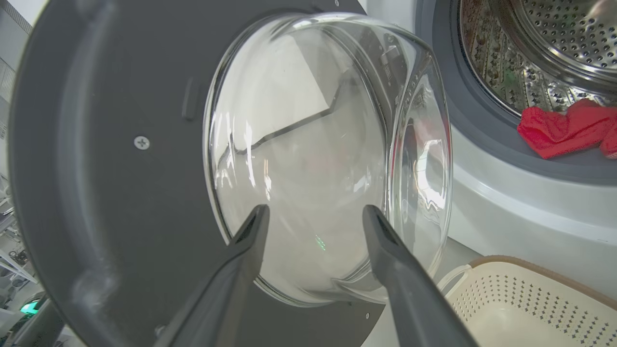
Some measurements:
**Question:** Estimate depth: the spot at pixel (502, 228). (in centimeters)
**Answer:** 40 centimeters

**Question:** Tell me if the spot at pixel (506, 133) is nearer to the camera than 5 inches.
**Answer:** no

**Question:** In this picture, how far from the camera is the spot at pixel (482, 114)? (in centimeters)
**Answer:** 34 centimeters

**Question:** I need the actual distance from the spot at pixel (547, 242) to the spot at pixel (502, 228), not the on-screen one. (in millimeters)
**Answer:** 66 millimeters

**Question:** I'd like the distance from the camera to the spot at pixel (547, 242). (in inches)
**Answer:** 14 inches

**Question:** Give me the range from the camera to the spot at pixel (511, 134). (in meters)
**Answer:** 0.33 meters

